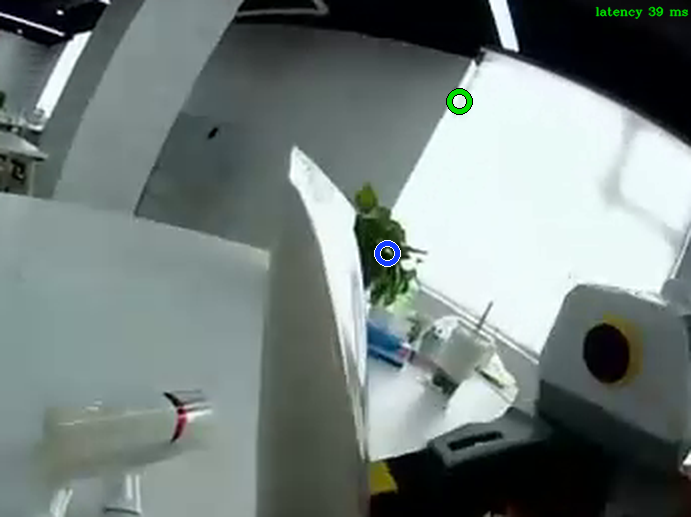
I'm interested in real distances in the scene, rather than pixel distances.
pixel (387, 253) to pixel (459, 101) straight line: 6.5 feet.
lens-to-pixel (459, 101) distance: 9.0 feet.
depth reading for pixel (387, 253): 4.0 feet.
